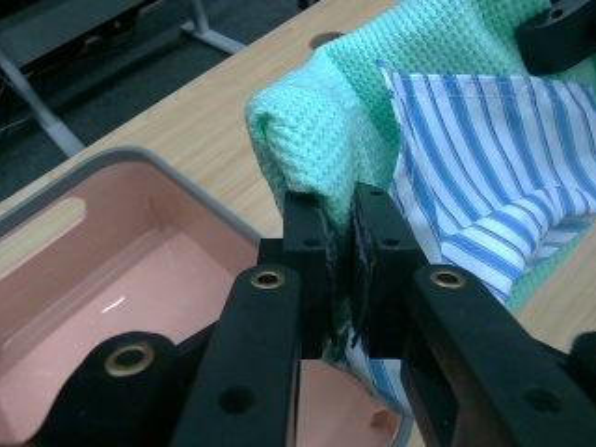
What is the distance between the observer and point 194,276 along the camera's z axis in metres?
0.322

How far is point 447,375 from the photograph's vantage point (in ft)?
0.188

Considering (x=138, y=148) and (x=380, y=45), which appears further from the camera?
(x=138, y=148)

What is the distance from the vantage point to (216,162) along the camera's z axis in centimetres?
40.2

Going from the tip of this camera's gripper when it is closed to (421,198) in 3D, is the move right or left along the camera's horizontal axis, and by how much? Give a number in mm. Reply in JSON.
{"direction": "right", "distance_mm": 27}

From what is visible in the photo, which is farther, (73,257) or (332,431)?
(73,257)

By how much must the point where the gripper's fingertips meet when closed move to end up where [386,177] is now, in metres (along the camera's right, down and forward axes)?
(0.018, -0.017, 0.023)

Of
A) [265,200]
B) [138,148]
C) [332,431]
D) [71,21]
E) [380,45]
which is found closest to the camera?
[380,45]

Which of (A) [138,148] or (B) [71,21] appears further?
(B) [71,21]

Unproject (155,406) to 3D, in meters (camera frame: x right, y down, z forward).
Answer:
(-0.019, 0.024, 0.053)

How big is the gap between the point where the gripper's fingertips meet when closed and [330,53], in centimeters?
6.3

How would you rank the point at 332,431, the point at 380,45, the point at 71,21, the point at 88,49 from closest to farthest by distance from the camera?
the point at 380,45, the point at 332,431, the point at 71,21, the point at 88,49

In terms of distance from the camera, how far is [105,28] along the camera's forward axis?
1.939m

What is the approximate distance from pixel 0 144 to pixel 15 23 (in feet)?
1.599

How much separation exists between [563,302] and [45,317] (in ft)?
1.248

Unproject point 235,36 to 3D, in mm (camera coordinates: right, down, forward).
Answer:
(-284, -857, 1850)

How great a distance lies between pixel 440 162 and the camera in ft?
0.434

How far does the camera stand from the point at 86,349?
11.69 inches

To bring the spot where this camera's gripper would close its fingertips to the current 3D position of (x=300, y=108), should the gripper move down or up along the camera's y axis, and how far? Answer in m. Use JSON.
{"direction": "up", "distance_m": 0.029}

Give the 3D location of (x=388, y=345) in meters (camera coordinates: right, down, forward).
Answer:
(0.018, 0.025, 0.082)

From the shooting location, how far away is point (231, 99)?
18.15 inches

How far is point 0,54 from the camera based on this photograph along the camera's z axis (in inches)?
53.42

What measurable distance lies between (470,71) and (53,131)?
1777 millimetres

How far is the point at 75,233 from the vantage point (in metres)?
0.306

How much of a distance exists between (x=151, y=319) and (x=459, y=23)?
275mm

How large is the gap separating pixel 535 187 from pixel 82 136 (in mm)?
1715

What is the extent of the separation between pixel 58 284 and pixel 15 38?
4.855ft
